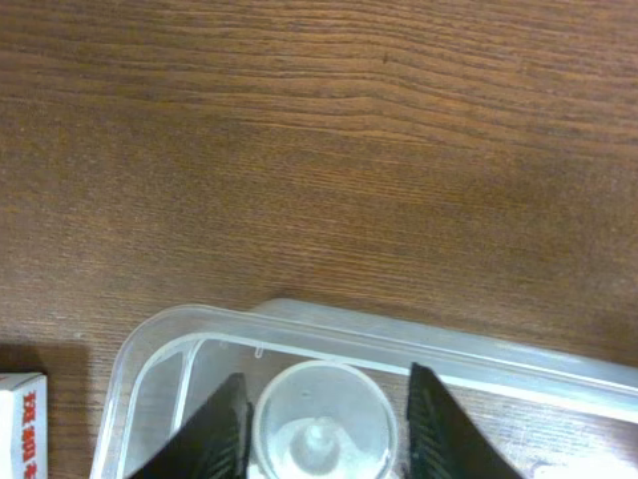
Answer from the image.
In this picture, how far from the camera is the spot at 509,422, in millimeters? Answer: 195
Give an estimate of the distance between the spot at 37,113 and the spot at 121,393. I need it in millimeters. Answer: 142
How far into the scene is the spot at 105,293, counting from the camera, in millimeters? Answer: 205
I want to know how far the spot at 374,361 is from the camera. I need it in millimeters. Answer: 197
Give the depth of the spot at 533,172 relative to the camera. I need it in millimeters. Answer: 193
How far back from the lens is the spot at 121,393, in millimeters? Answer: 205
